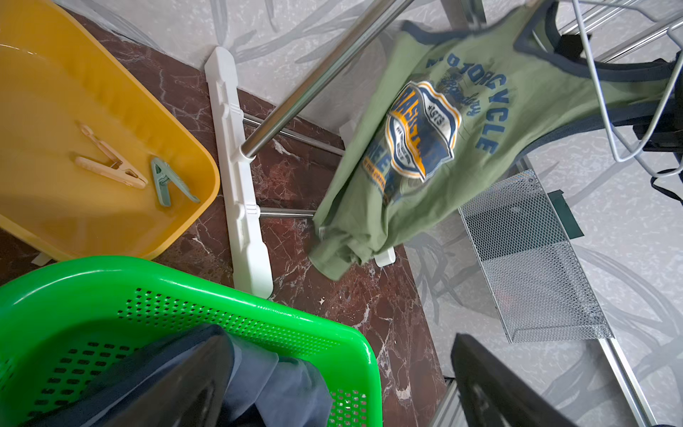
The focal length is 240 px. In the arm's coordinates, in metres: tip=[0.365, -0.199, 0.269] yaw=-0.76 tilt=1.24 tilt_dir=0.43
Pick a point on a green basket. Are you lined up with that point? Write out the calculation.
Green basket: pixel (93, 273)
Going straight down, the gripper lands at: (152, 373)
Error right in the picture ≈ -0.078 m
Error up in the picture ≈ 0.049 m
Picture right, in the arm's axes = (cos(yaw), sin(yaw)) = (cos(-0.76), sin(-0.76)) = (0.725, -0.689)
Picture up, in the arm's axes = (-sin(yaw), cos(yaw)) = (0.689, 0.725)
Move = error right * picture right + error up * picture up = -0.078 * (0.725, -0.689) + 0.049 * (0.689, 0.725) = (-0.023, 0.089) m
New position = tip + move = (0.365, -0.199) + (-0.023, 0.089) = (0.342, -0.110) m
Distance to move = sqrt((-0.023)^2 + 0.089^2) = 0.092 m
Lined up (within 0.02 m)? 0.092 >= 0.02, so no
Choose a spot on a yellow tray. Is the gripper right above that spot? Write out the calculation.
Yellow tray: pixel (56, 74)
Going straight down, the gripper lands at: (152, 373)
Error right in the picture ≈ -0.186 m
Error up in the picture ≈ 0.245 m
Picture right, in the arm's axes = (cos(yaw), sin(yaw)) = (cos(-0.76), sin(-0.76)) = (0.725, -0.689)
Picture up, in the arm's axes = (-sin(yaw), cos(yaw)) = (0.689, 0.725)
Move = error right * picture right + error up * picture up = -0.186 * (0.725, -0.689) + 0.245 * (0.689, 0.725) = (0.034, 0.306) m
New position = tip + move = (0.365, -0.199) + (0.034, 0.306) = (0.399, 0.107) m
Distance to move = sqrt(0.034^2 + 0.306^2) = 0.308 m
Lined up (within 0.02 m)? 0.308 >= 0.02, so no
